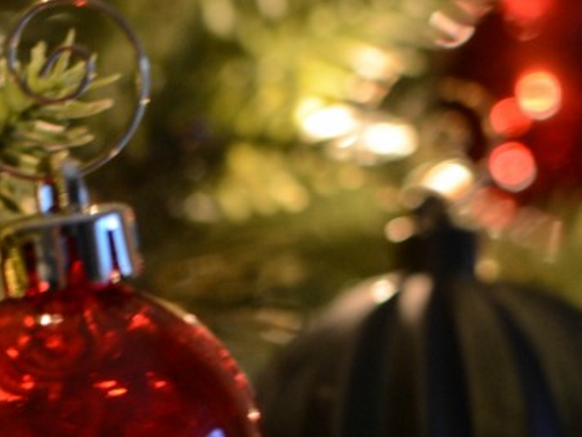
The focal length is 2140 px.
### For my depth test, please say which of pixel <573, 131> and pixel <2, 154> is the farther object.
pixel <573, 131>

### For my depth test, please say which of pixel <331, 161> and the ornament hanging loop is the farther object.
pixel <331, 161>

### For my depth test, please say which of the silver metal ornament cap @ <69, 239> and pixel <532, 76> is the farther object.
pixel <532, 76>

### how far pixel <532, 76> from the silver metal ornament cap @ <69, 239>
Report lengths in m. Roughly is fine. Digits only.
0.20

### Between pixel <573, 131> and the ornament hanging loop @ <44, 71>, how far is it, in m? Roughly is fine. Digits only.
0.21

